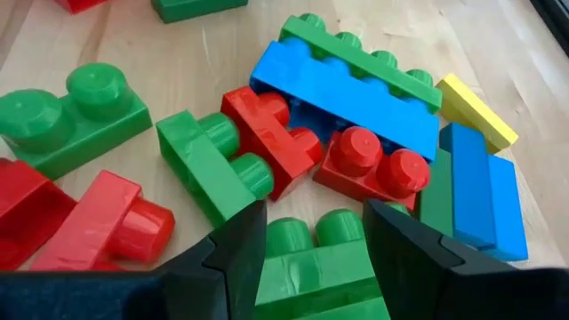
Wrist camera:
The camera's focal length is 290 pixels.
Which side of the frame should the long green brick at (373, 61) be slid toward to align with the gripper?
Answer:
Left.
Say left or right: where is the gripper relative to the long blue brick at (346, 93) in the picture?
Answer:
Left.
